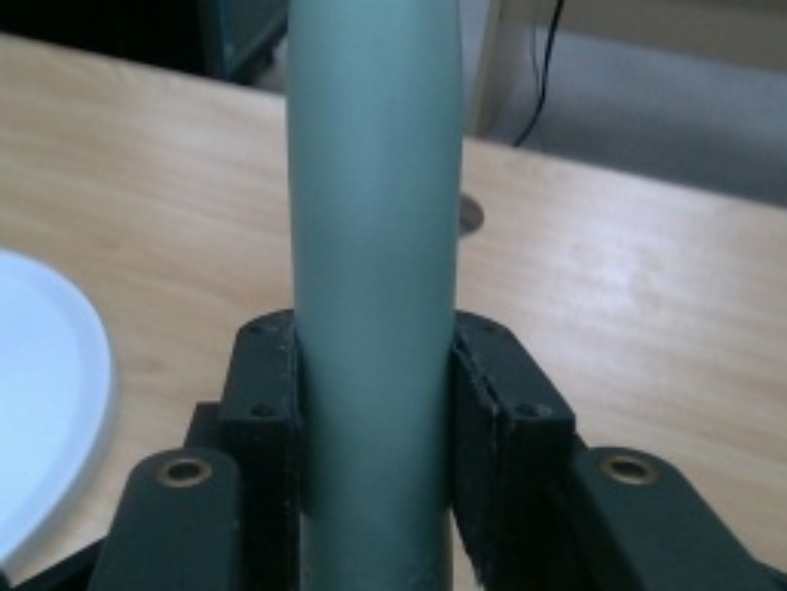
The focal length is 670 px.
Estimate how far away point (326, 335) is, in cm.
9.0
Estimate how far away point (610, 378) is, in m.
0.299
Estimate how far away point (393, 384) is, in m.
0.089
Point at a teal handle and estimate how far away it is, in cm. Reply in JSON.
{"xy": [372, 105], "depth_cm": 8.2}
